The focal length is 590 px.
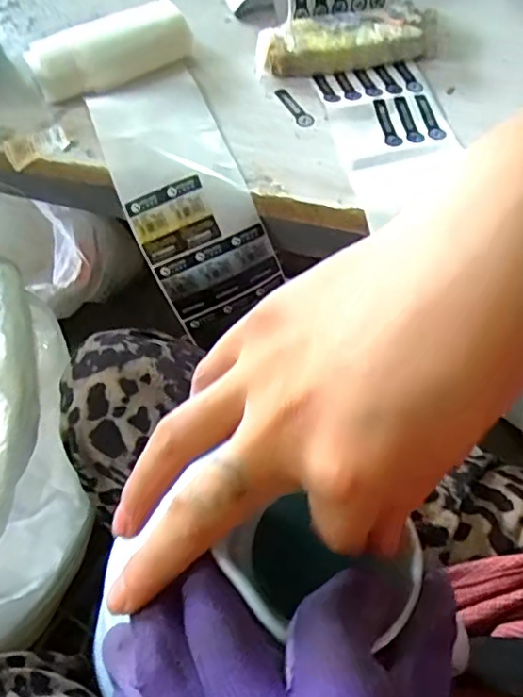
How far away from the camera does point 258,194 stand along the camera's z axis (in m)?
0.470

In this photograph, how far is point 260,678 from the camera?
17.9 cm

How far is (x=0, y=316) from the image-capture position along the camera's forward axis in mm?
497

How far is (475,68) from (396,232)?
1.420ft

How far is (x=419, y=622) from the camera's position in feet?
0.681

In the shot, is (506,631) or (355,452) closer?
(355,452)

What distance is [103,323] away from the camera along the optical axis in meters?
0.996

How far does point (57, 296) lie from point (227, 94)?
42.5 centimetres

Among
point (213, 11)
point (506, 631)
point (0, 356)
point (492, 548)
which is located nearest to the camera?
point (506, 631)

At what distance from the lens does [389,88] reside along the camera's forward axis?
1.702ft

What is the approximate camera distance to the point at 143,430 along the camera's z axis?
0.411m

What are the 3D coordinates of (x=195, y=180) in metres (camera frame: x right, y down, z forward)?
(-0.053, -0.135, 0.475)

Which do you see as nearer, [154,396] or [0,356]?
[154,396]

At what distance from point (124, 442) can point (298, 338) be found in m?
0.268

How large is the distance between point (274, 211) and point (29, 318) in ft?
0.812

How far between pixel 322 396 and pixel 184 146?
0.384 meters

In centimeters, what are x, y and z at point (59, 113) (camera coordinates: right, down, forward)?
(-17.9, -20.8, 52.1)

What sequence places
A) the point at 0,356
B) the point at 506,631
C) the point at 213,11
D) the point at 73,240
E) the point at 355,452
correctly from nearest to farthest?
1. the point at 355,452
2. the point at 506,631
3. the point at 0,356
4. the point at 213,11
5. the point at 73,240

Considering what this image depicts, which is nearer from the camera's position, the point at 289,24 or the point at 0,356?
the point at 0,356

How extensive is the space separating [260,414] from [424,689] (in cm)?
10.9

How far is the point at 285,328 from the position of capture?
0.187 meters

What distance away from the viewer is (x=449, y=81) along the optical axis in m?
0.528

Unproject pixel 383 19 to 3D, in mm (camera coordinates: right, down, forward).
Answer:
(109, -294, 533)
